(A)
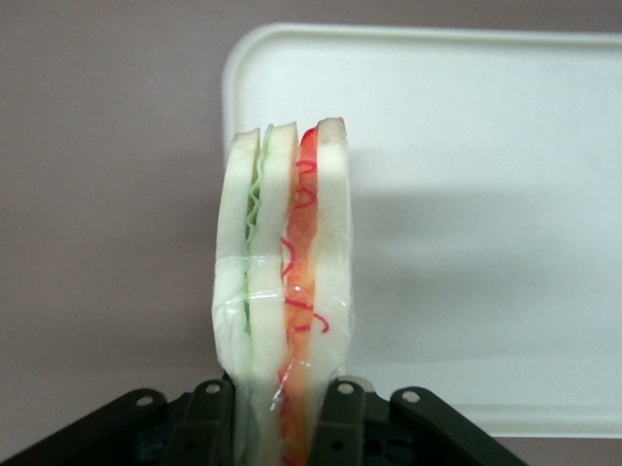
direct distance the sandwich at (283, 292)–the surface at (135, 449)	2 inches
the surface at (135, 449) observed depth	4 inches
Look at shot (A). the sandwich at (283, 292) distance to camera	5 inches
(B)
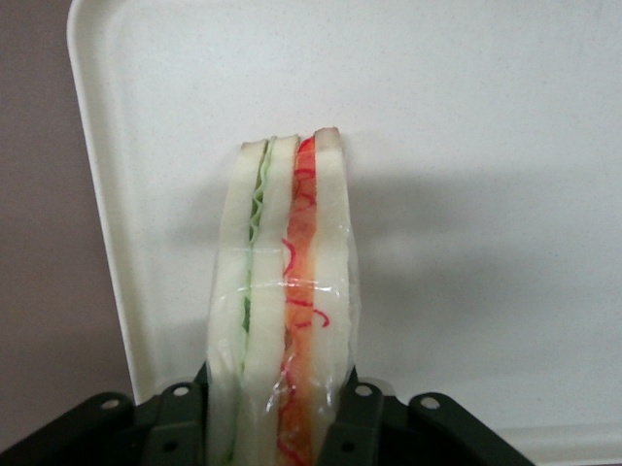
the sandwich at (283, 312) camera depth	5 inches
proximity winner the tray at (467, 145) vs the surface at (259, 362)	the surface at (259, 362)
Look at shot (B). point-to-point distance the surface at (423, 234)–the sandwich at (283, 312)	4 inches
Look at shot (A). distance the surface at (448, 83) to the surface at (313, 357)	7 inches
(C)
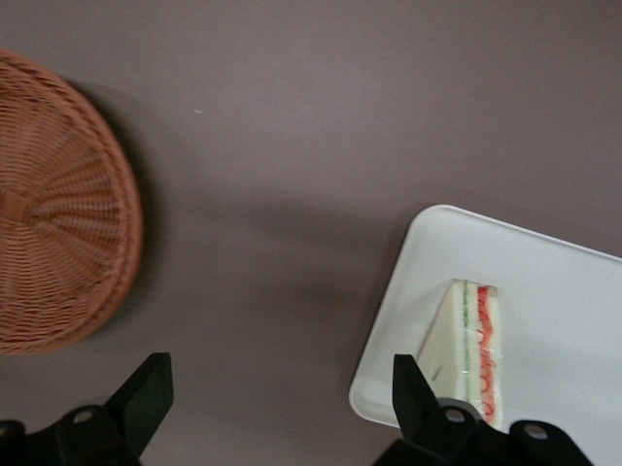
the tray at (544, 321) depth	16 inches
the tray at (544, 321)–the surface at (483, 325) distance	4 inches
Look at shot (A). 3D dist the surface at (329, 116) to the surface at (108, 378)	10 inches
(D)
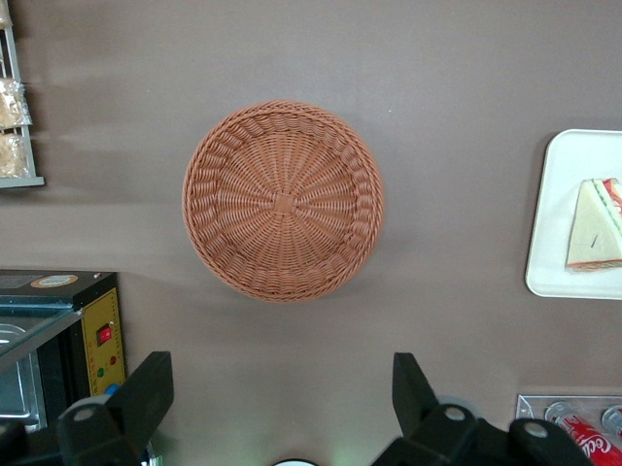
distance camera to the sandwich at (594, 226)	22 inches
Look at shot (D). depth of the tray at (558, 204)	23 inches
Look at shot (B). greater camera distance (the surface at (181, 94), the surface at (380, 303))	the surface at (380, 303)
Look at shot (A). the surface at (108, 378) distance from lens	11 inches
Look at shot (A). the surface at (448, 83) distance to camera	9 inches
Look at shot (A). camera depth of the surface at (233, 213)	5 inches
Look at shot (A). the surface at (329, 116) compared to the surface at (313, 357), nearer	the surface at (313, 357)
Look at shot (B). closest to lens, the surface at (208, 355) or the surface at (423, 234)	the surface at (208, 355)
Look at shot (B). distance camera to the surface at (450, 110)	7 inches
